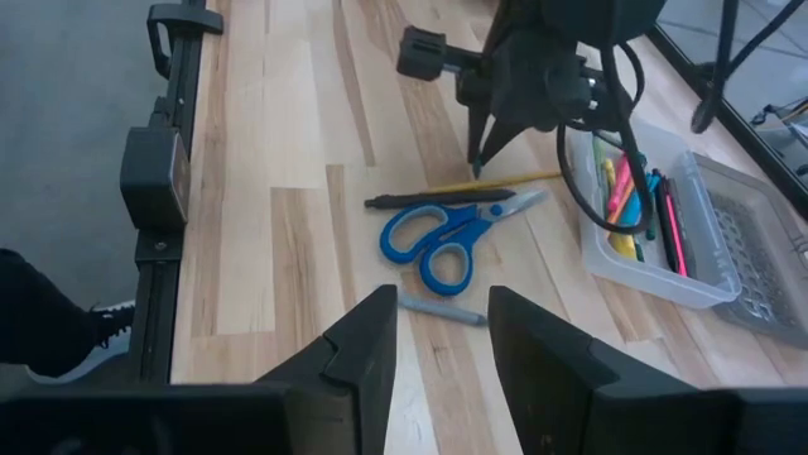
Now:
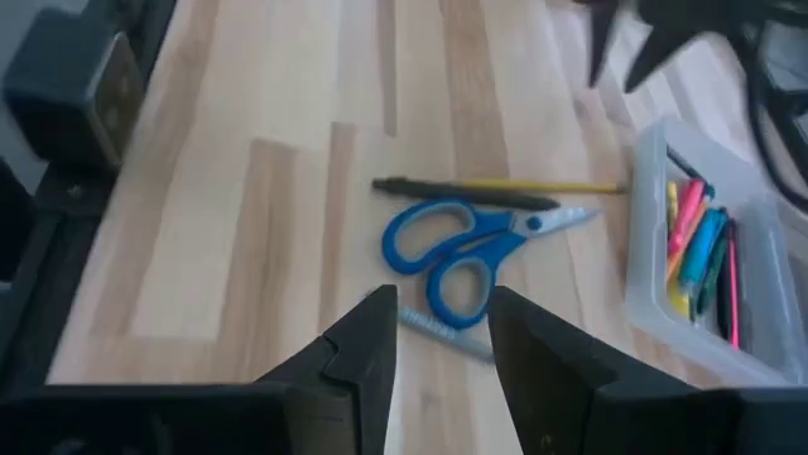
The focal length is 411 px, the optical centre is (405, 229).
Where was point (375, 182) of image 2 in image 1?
[366, 202]
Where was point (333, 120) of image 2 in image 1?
[326, 164]
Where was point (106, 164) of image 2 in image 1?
[181, 222]
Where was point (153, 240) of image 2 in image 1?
[217, 270]
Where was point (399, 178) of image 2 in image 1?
[384, 196]
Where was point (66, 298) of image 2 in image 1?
[170, 317]
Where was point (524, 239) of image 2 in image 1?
[491, 223]
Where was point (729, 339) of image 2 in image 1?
[677, 271]
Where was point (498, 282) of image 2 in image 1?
[475, 258]
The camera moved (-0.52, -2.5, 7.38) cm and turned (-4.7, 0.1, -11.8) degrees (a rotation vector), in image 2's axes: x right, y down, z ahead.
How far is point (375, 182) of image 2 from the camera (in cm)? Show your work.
Same point in image 1: (366, 202)
Lens distortion: small
Corrected for the turn = (366, 202) rotated by (4.7, -0.1, 11.8) degrees = (375, 161)
Parallax in y = 161 - 182 = -21 px
Pixels from centre = 161 - 229 = -68 px
Depth = (focal length * move down - pixels from centre * move ahead) / parallax = (411 * (-2.5) - (-68) * 7.38) / (-21) = (-1027.5 - (-501.84)) / (-21) = -525.66 / (-21) = 25.0 cm
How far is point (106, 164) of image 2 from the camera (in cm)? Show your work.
Same point in image 1: (181, 222)
Lens distortion: small
Corrected for the turn = (181, 222) rotated by (4.7, -0.1, 11.8) degrees = (188, 142)
Parallax in x = 188 - 106 = 82 px
Pixels from centre = 188 - 405 = -217 px
Depth = (focal length * move right - pixels from centre * move ahead) / parallax = (411 * (-0.52) - (-217) * 7.38) / 82 = (-213.72 - (-1601.46)) / 82 = 1387.74 / 82 = 16.9 cm
